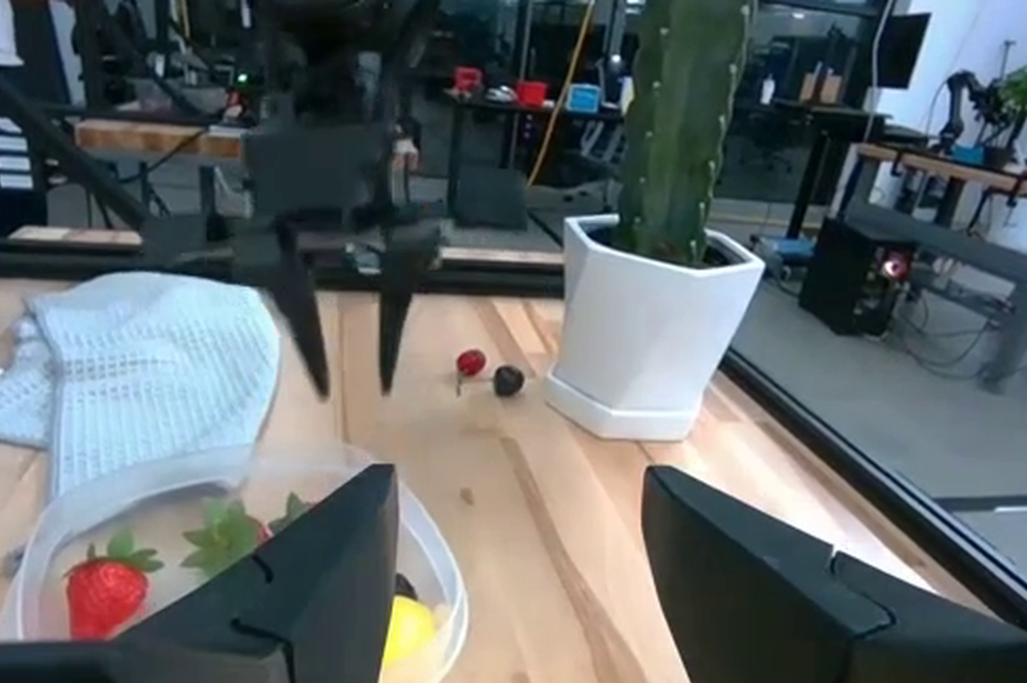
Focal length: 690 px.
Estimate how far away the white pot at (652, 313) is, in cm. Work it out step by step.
Actual span ≈ 11.4 cm
Opposite edges: (564, 321), (731, 342)
Span in the image = √((731 − 564)² + (342 − 321)²) = 168 px
Depth = focal length × actual span / span in the image = 690 × 11.4 / 168 = 46.8 cm
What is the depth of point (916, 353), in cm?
295.1
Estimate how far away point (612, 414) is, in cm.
47.6
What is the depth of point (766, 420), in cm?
52.9
